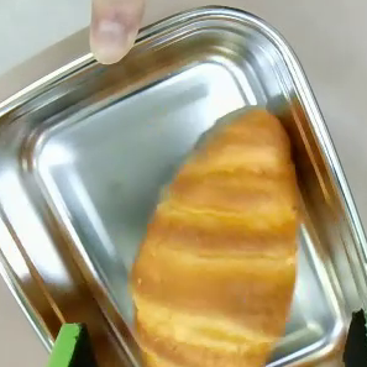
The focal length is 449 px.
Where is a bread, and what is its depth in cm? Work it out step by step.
Pixel: (217, 266)
Edges: (135, 261), (295, 275)
Apparent size = √((295 - 135)² + (275 - 261)²) = 161 px
True size ≈ 6.3 cm
Distance = focal length × true size / apparent size = 449 × 6.3 / 161 = 17.6 cm
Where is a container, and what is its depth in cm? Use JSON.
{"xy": [14, 154], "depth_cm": 18.1}
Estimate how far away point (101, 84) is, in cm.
17.4
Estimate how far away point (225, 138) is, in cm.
16.6
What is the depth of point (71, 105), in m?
0.183
